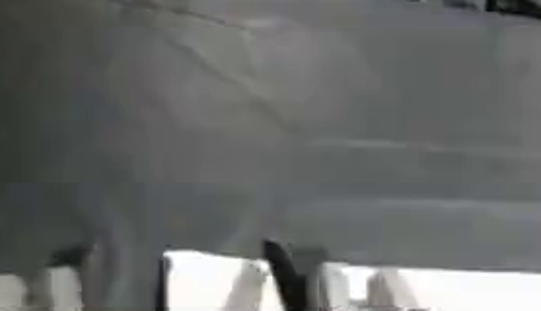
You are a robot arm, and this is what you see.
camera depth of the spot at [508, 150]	0.312 m
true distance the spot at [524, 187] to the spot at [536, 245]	0.032 m
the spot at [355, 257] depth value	0.248 m
